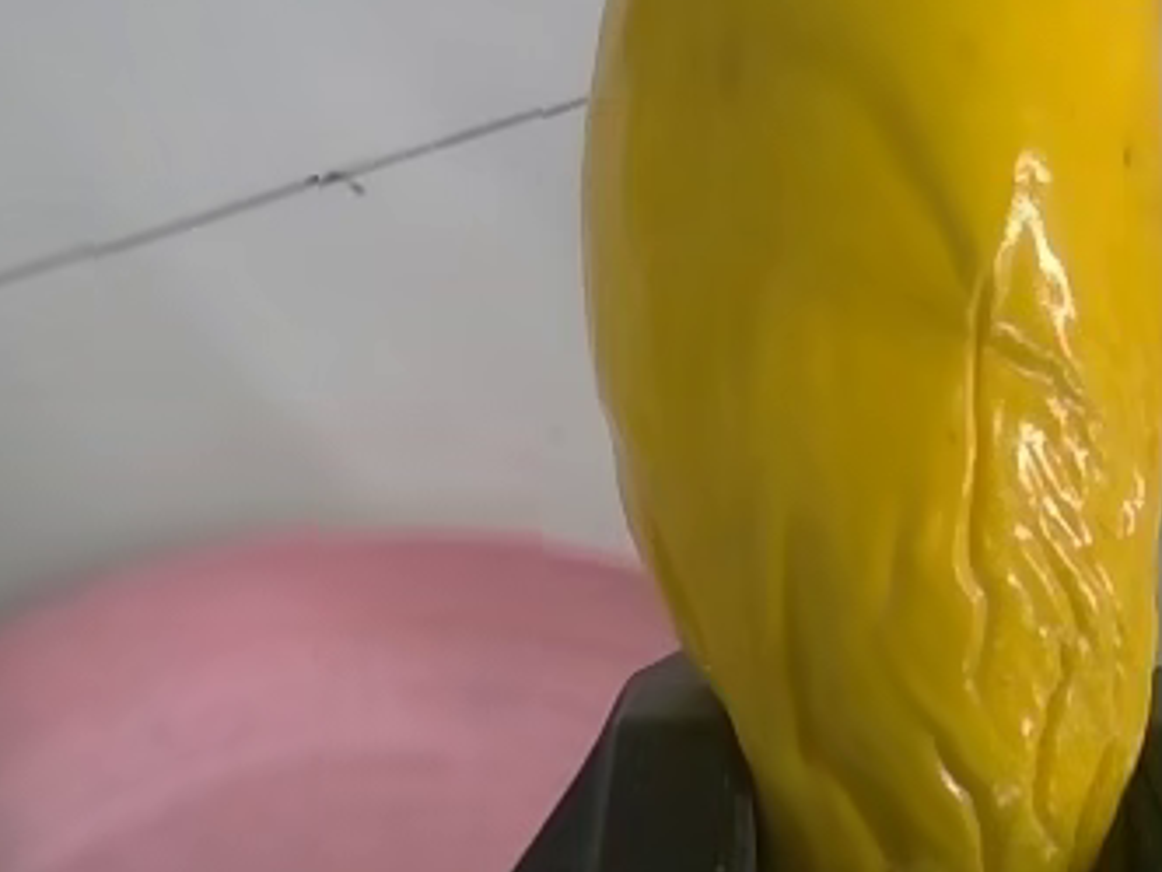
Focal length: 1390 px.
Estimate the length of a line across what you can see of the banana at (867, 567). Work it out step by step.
Actual size ≈ 2.6 cm
Edges: (652, 567), (1156, 567)
Size in pixels = 1156 - 652 = 504 px
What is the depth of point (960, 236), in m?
0.065
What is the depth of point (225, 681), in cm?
19.2
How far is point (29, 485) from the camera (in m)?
0.204
